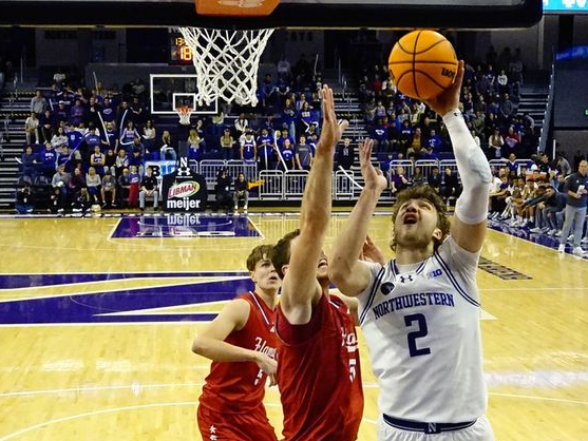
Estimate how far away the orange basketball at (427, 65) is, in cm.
426.2
